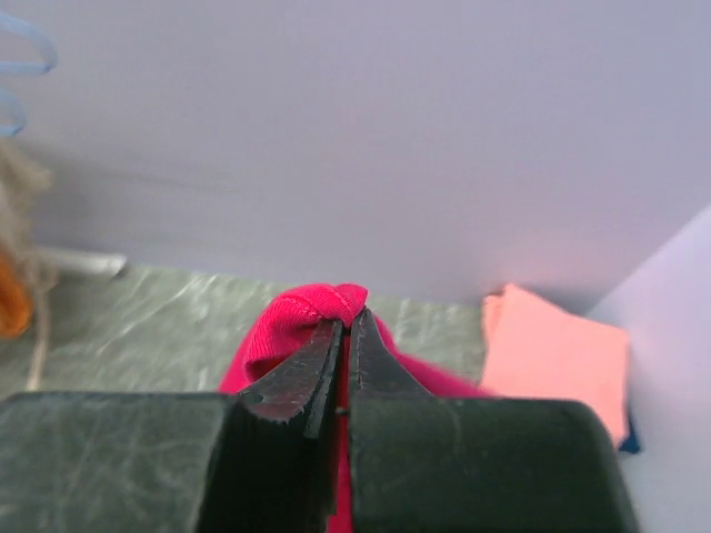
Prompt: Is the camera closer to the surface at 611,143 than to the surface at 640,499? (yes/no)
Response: yes

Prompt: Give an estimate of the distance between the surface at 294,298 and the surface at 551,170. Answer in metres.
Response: approx. 0.518m

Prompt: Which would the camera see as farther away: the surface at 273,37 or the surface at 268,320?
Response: the surface at 273,37

